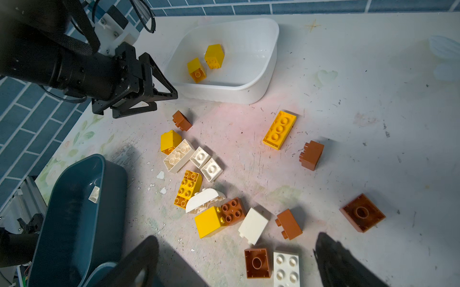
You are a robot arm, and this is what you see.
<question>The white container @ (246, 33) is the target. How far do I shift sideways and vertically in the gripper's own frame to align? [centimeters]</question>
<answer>Right 3.4 centimeters and up 14.2 centimeters.</answer>
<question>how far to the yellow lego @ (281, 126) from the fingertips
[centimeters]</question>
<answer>Roughly 22.9 centimeters.</answer>
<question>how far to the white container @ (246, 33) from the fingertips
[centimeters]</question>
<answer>Roughly 39.2 centimeters.</answer>
